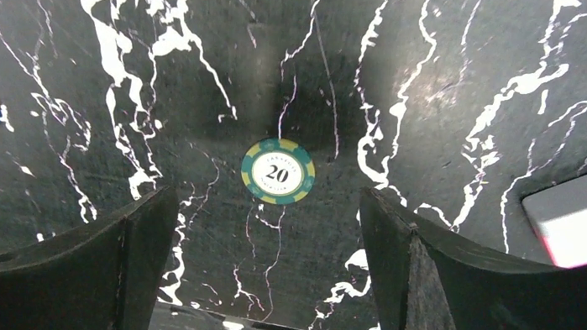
> Camera-to-loose chip range?
19.5 centimeters
> width of the loose chip?
4.0 centimeters
